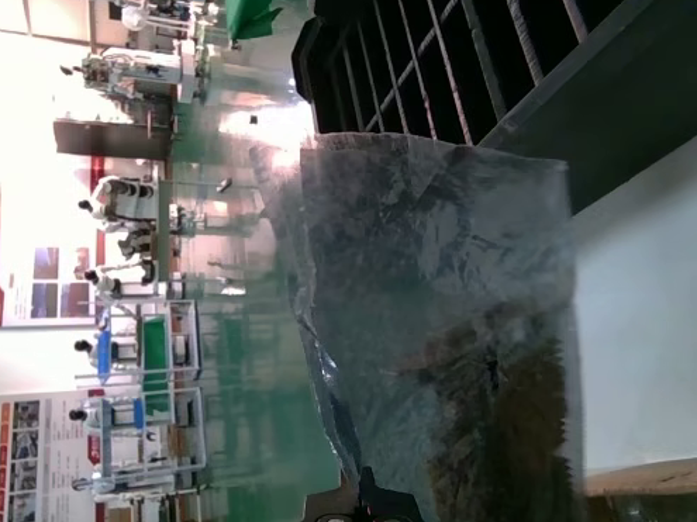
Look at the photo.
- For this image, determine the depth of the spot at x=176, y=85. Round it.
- about 562 cm
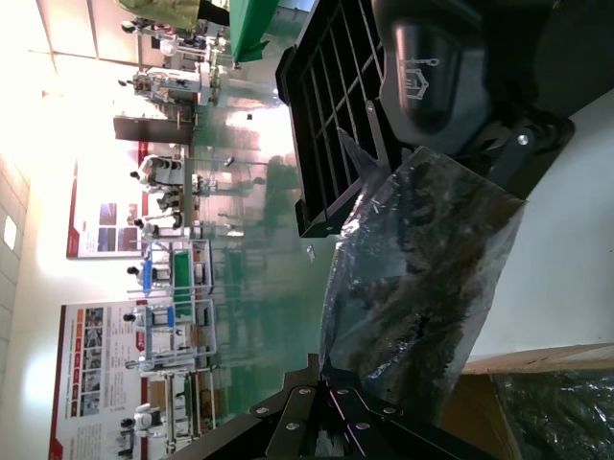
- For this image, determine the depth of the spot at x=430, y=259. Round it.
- about 14 cm
